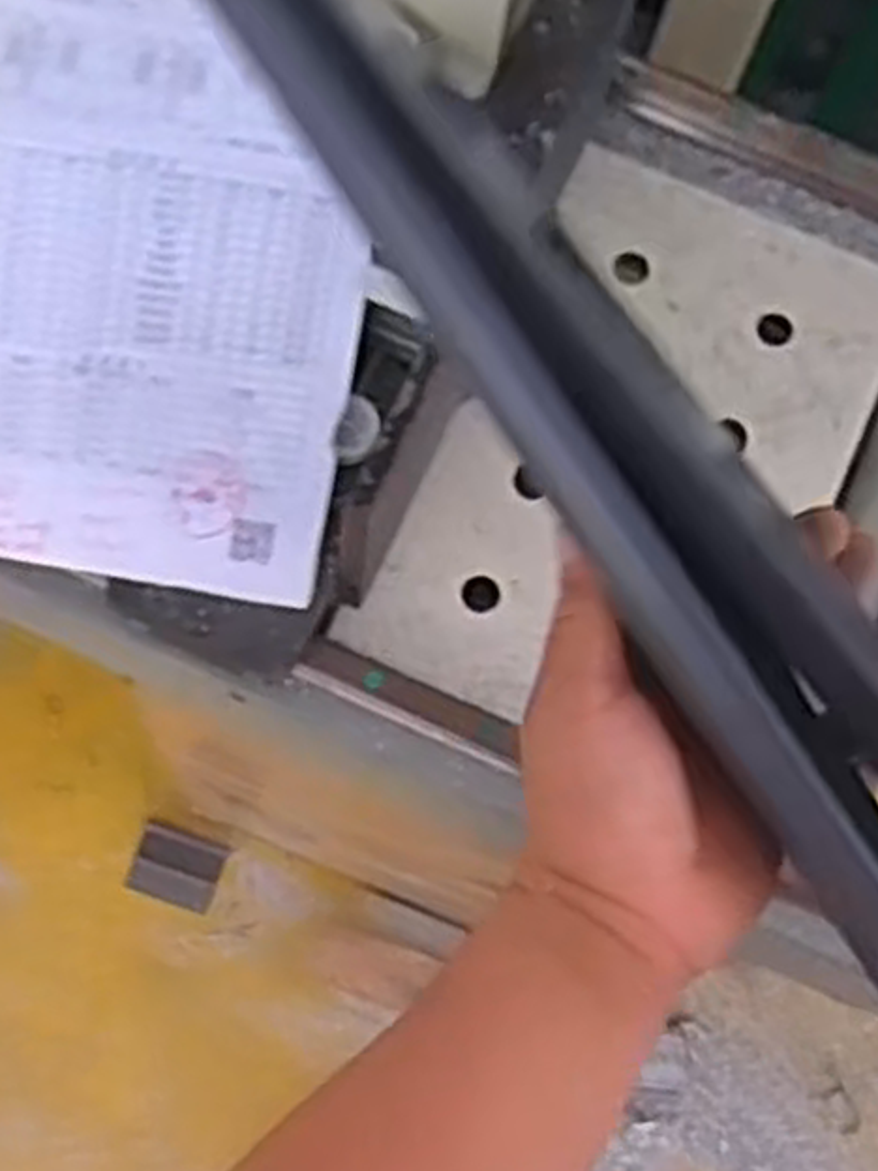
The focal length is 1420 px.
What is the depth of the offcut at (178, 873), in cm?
143.2
